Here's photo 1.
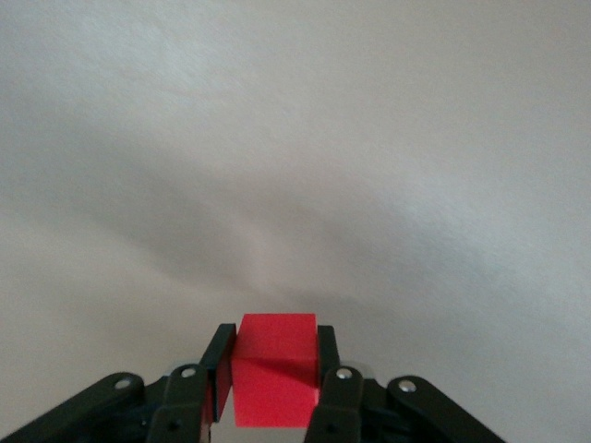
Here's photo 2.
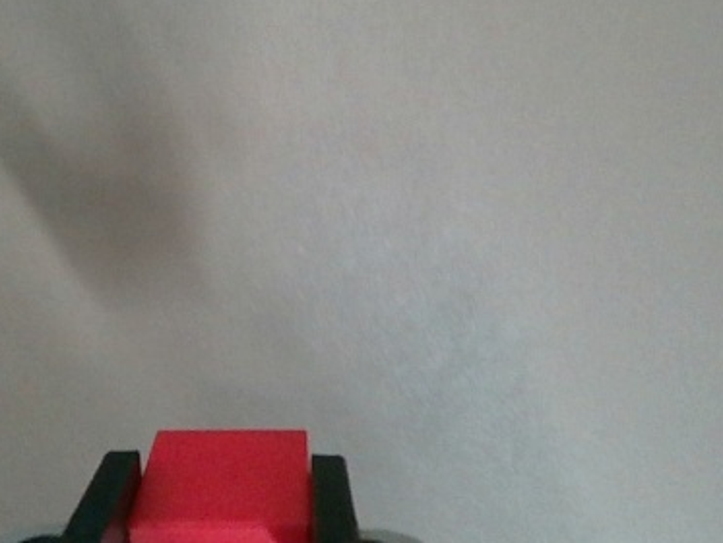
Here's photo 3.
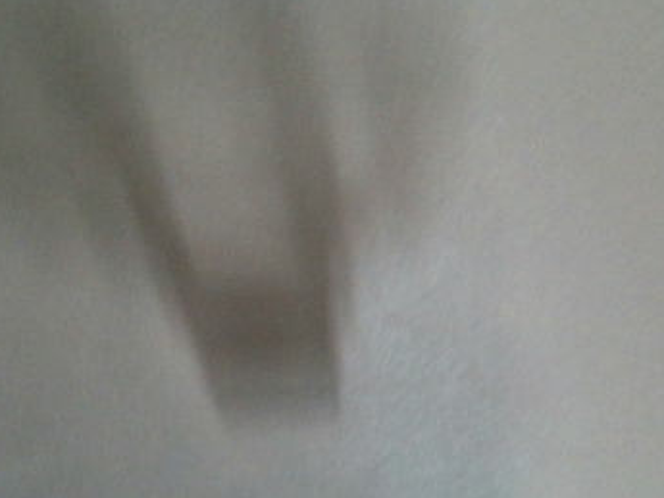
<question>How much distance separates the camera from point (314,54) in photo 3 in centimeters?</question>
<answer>18.6</answer>
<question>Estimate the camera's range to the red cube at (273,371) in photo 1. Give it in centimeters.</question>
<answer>13.8</answer>
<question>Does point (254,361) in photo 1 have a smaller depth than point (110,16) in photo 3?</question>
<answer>yes</answer>
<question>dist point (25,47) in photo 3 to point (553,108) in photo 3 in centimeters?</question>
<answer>12.9</answer>
